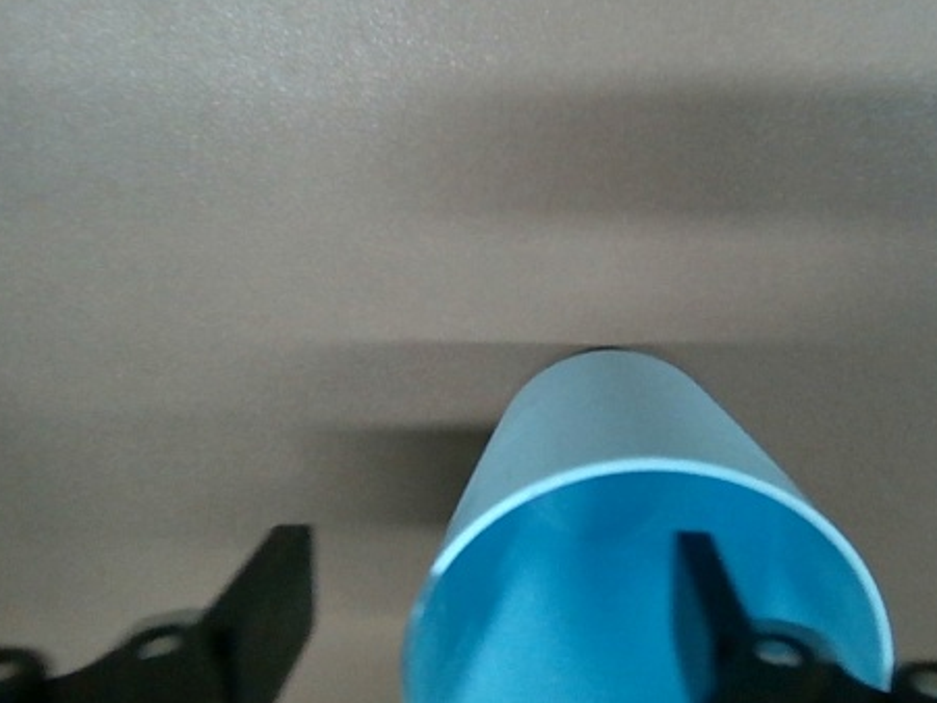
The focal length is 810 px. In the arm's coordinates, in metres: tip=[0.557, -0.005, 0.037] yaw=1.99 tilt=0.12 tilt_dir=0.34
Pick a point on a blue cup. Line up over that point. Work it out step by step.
Blue cup: at (543, 670)
Going straight down, the gripper lands at: (497, 547)
Gap right in the picture ≈ 0.011 m
Gap up in the picture ≈ -0.020 m
Picture right, in the arm's axes = (cos(yaw), sin(yaw)) = (cos(1.99), sin(1.99)) = (-0.407, 0.913)
Picture up, in the arm's axes = (-sin(yaw), cos(yaw)) = (-0.913, -0.407)
Move = gap right * picture right + gap up * picture up = 0.011 * (-0.407, 0.913) + (-0.020) * (-0.913, -0.407) = (0.014, 0.018) m
Target = tip + move = (0.557, -0.005) + (0.014, 0.018) = (0.571, 0.013) m
Length of the move = sqrt(0.014^2 + 0.018^2) = 0.023 m
Lined up to begin with (within 0.02 m)? 0.023 >= 0.02, so no
